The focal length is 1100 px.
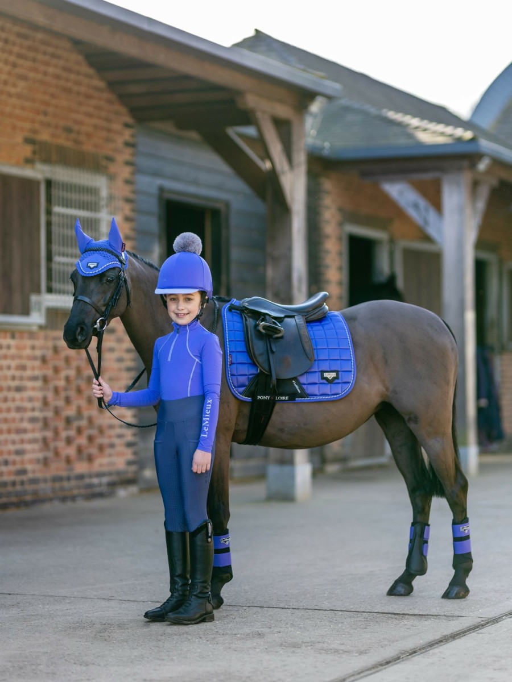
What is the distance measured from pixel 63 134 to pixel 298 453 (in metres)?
3.73

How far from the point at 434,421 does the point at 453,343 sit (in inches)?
20.6

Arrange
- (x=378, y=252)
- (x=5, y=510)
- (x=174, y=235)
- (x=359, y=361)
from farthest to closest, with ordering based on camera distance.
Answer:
(x=378, y=252) > (x=174, y=235) > (x=5, y=510) > (x=359, y=361)

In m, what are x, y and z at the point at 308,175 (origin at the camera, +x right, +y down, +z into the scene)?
(0.67, -2.11, 14.00)

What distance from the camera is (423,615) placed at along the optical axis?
17.2ft

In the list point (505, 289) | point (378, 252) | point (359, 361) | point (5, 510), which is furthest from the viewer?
point (505, 289)

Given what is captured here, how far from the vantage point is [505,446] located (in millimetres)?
17812

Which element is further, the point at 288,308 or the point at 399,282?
the point at 399,282

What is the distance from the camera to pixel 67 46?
1039 centimetres

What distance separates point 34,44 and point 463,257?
5.55m

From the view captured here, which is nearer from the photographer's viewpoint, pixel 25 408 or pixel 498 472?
pixel 25 408

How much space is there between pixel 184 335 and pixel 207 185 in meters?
7.48

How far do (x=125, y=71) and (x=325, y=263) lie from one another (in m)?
4.69

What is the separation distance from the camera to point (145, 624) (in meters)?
5.12

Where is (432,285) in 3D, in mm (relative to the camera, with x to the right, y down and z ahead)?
(2646, -831, 16453)

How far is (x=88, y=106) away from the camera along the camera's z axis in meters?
10.7

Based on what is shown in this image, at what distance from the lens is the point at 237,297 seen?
42.4 ft

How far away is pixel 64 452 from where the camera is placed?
1018cm

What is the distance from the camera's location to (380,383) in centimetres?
590

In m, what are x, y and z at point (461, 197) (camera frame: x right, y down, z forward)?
(2.41, -1.68, 12.86)

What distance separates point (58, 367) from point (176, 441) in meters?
5.24

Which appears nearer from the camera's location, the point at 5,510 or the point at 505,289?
the point at 5,510

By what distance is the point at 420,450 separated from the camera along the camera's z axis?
609 centimetres
